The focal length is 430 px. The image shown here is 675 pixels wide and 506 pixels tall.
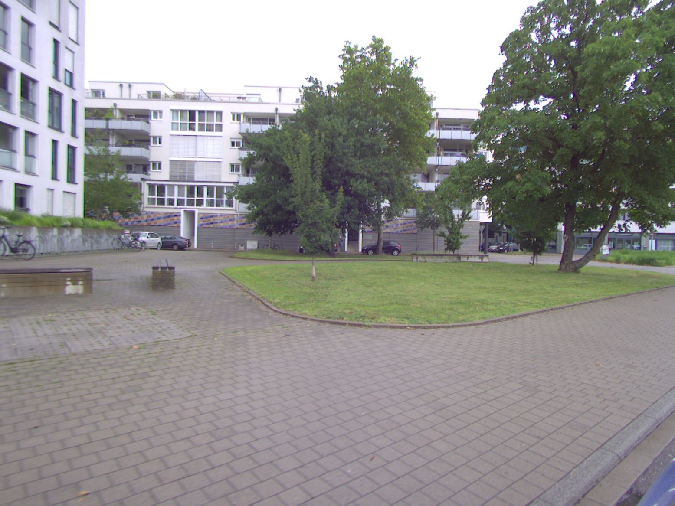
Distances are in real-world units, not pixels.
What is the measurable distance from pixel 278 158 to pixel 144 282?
59.0 ft

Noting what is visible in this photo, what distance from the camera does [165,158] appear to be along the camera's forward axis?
158 feet

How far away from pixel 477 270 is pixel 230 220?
110ft

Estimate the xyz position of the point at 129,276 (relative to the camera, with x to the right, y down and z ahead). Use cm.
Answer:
(-605, 67, 1262)

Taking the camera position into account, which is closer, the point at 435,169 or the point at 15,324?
the point at 15,324

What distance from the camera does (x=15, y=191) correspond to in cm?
2493

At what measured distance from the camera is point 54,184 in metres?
26.3

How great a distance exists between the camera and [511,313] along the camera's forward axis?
26.8 ft

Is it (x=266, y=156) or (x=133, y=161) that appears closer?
(x=266, y=156)

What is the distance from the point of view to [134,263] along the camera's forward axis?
56.2 feet

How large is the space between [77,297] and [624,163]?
1930cm

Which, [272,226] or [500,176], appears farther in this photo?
[272,226]

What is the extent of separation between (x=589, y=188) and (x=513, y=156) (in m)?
3.66

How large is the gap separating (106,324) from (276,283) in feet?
17.1

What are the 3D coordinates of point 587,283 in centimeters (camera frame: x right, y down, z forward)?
(849, 101, 1457)

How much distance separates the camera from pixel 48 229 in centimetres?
2122

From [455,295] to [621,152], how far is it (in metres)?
11.2

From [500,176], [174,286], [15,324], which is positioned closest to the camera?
[15,324]

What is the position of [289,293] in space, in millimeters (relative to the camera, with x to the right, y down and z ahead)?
(-1047, 868, 9526)

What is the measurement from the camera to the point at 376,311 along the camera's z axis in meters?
7.70

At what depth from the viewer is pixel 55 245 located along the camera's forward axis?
21.6 metres

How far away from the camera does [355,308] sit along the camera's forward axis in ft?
26.3

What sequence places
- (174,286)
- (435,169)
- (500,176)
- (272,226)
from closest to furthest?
(174,286) < (500,176) < (272,226) < (435,169)
